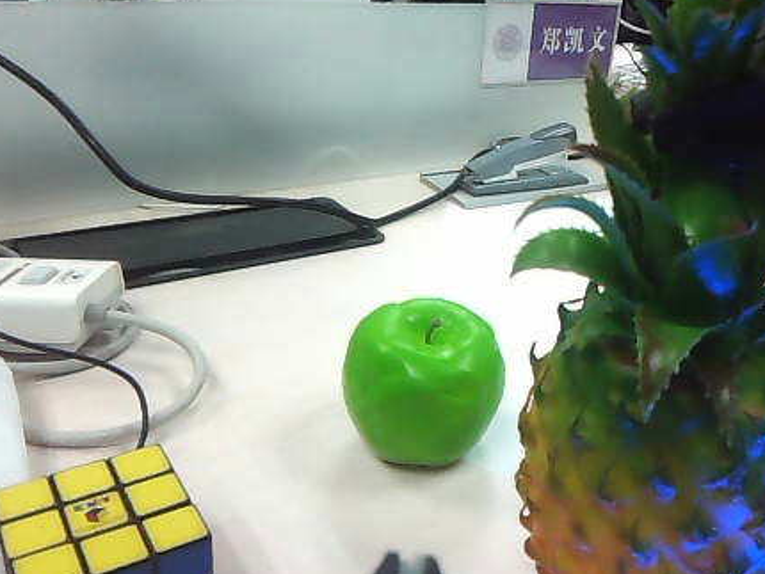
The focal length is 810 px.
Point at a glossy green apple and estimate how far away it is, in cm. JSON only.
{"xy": [424, 368], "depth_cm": 36.5}
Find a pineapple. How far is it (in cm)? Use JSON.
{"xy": [680, 411], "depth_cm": 23.4}
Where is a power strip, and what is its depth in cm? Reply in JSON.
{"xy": [40, 301], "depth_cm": 43.1}
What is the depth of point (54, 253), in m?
0.574
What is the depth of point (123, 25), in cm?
62.2
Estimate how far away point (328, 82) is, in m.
0.740
